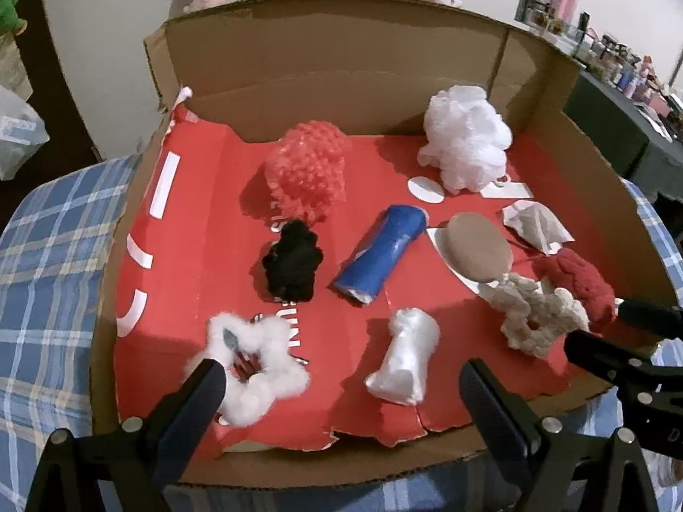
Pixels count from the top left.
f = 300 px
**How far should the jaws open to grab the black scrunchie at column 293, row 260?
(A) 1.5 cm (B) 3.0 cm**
B

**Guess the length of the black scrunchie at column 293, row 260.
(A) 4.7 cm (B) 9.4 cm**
A

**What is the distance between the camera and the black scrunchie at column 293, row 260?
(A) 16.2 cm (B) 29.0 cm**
A

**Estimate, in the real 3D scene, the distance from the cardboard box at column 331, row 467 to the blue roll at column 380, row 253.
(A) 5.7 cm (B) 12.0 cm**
B

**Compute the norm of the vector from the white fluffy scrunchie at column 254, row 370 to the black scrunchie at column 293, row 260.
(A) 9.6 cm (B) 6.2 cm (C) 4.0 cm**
B

